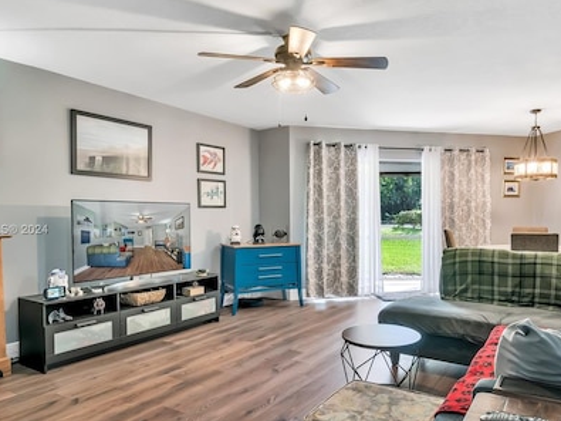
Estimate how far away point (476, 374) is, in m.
1.771
